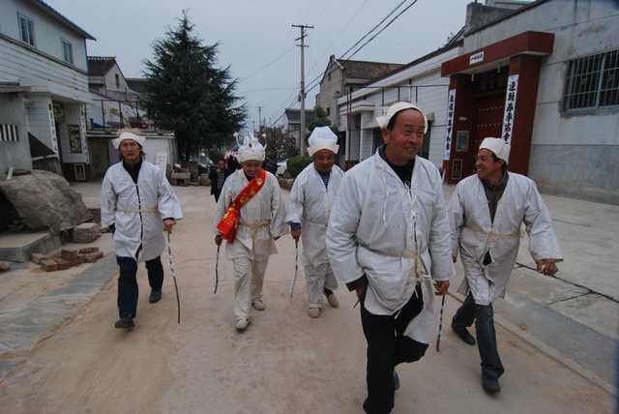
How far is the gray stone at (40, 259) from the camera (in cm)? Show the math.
Edges: (30, 259), (48, 259)
Real span ≈ 24.9 cm
Apparent span = 48 - 30 = 18 px
Focal length ≈ 360 px
Depth = focal length · real span / apparent span = 360 · 24.9 / 18 = 498.0 cm
